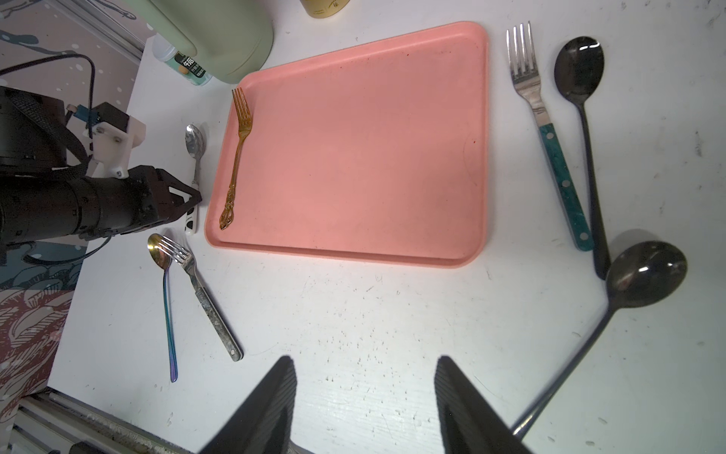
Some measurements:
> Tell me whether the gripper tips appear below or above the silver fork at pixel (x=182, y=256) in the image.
In the image, the gripper tips are below the silver fork at pixel (x=182, y=256).
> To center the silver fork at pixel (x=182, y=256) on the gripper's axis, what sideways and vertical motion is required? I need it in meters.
Go 0.28 meters to the left and 0.13 meters down.
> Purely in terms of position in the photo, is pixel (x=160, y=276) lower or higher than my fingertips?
Pixel (x=160, y=276) is higher in the photo.
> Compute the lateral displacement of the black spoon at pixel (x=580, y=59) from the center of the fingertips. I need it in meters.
About 0.20 meters to the right.
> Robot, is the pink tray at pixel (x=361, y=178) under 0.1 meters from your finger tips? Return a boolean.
False
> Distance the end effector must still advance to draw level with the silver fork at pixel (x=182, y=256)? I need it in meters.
Close to 0.27 meters.
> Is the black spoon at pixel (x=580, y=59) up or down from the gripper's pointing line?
In the gripper frame, the vertical direction toward the black spoon at pixel (x=580, y=59) is up.
